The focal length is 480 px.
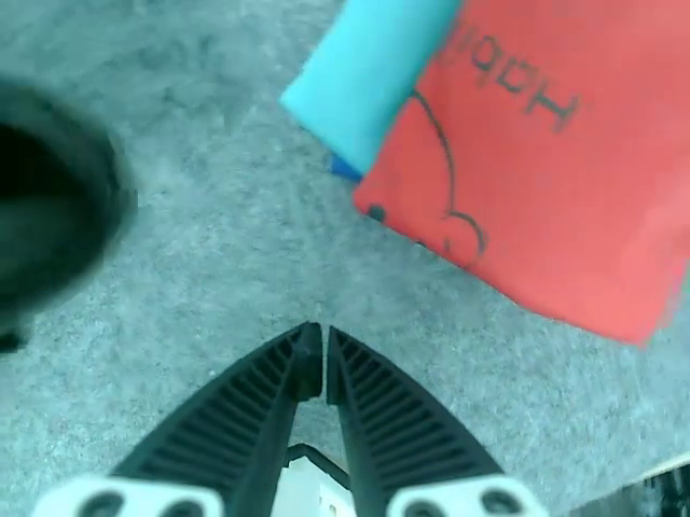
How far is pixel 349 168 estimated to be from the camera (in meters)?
0.231

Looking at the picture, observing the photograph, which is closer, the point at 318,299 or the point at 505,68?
the point at 505,68

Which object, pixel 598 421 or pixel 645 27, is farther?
pixel 598 421

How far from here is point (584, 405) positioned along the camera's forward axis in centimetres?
26.8

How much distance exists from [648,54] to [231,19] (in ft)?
0.594

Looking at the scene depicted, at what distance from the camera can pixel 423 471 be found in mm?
83

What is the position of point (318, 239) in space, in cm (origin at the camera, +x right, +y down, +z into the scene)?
(-1.9, -1.0, 25.0)

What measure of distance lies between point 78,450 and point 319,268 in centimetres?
16.0

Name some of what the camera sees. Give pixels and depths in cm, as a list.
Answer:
- teal shirt (372, 65): 20.4 cm

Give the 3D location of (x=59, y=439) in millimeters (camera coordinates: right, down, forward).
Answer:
(-156, 95, 256)

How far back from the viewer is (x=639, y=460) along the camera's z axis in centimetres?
27.4

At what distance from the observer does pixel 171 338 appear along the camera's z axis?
0.828 feet

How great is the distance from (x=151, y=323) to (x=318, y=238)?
0.096 m

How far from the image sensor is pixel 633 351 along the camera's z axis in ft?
0.882

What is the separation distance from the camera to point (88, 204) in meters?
0.241

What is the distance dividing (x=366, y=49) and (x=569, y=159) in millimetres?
94

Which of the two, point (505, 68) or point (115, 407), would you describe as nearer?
point (505, 68)

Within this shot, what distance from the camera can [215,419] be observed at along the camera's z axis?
0.309ft
